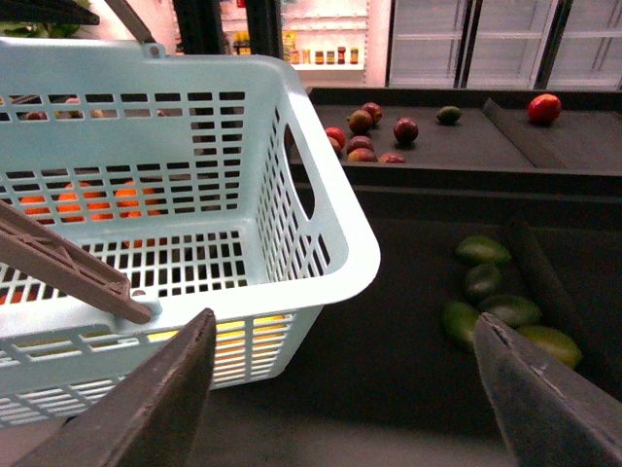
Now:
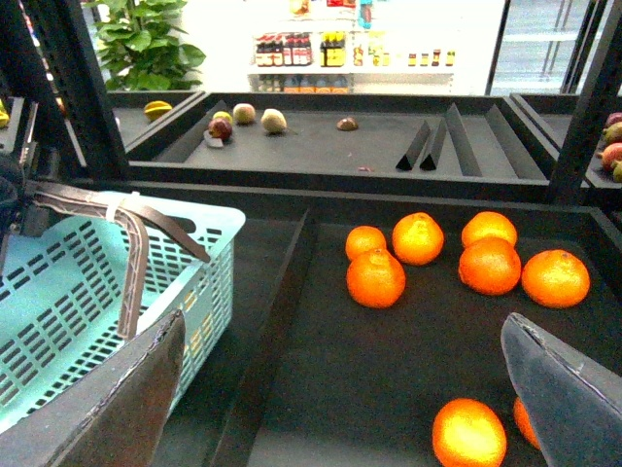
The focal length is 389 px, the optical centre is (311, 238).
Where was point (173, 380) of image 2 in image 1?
on the gripper
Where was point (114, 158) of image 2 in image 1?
hidden
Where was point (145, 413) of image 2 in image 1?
on the gripper
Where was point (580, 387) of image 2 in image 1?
on the gripper
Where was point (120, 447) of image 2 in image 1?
on the gripper
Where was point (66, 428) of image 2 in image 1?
on the gripper
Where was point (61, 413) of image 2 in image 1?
on the gripper
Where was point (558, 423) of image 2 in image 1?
on the gripper
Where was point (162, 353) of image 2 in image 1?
on the gripper
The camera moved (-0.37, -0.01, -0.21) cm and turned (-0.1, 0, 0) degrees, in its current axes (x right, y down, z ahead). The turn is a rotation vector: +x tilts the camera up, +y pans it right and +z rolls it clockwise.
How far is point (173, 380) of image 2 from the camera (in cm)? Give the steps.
In image 1: it moves with the camera, so can't triangulate
Depth ≈ 9.2 cm
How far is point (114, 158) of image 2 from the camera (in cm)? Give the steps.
In image 1: hidden, so can't triangulate
Depth ≈ 92.9 cm
